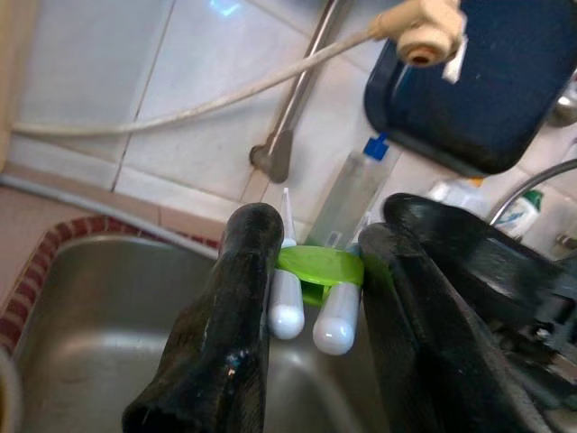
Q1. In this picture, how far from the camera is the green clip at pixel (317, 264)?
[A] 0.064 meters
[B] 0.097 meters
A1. B

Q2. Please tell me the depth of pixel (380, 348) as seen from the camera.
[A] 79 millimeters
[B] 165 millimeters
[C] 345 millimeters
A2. A

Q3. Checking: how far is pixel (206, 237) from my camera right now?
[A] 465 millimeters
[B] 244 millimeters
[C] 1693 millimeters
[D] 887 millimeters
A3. A

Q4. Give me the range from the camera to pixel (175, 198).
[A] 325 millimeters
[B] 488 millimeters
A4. B

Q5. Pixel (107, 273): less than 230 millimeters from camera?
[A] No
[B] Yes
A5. A

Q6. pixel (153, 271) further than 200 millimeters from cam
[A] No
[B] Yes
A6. B

